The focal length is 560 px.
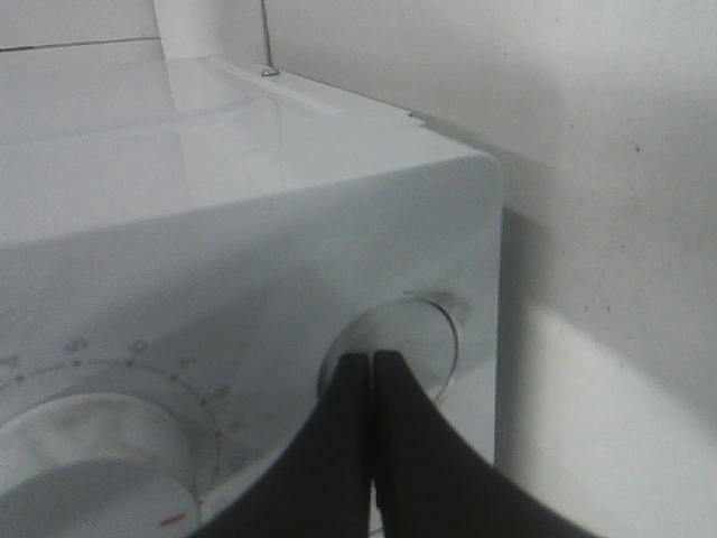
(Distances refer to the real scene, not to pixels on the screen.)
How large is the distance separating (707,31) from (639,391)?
2.72 inches

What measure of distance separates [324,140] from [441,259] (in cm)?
4.4

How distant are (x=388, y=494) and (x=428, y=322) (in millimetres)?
38

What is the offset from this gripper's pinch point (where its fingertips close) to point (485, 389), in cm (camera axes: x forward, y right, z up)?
(1.4, 3.0, -0.3)

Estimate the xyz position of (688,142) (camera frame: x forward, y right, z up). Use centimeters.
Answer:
(9.8, 5.7, 1.8)

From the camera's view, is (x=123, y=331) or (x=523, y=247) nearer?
(x=123, y=331)

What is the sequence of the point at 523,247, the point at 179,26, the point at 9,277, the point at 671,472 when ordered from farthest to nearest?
the point at 179,26, the point at 523,247, the point at 671,472, the point at 9,277

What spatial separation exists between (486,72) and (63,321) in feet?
0.378

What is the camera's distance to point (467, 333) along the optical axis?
0.125 meters

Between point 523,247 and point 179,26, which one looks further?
point 179,26

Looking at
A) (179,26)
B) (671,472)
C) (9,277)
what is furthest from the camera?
(179,26)

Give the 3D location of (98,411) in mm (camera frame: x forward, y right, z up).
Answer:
(94, -43, -27)

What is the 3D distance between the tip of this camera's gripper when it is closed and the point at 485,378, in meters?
0.032

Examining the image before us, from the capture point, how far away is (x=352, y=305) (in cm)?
11.0

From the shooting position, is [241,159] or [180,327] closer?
[180,327]

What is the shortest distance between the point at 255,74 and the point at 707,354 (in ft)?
0.712

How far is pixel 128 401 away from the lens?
0.320 feet

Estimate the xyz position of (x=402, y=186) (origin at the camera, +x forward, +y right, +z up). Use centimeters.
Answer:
(10.8, 0.8, 1.2)

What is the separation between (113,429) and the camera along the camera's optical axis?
0.092m

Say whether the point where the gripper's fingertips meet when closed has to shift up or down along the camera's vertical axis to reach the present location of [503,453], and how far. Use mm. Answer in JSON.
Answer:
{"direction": "down", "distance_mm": 29}

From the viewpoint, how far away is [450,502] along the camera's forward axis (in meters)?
0.067

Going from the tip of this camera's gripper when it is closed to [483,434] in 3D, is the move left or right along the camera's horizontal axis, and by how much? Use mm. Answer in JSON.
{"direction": "right", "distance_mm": 31}

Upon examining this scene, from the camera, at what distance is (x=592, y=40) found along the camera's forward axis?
0.115 meters

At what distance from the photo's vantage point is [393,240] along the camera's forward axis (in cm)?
10.9

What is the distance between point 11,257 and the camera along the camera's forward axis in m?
0.085

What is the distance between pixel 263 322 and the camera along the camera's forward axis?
0.104m

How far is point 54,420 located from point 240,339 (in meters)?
0.032
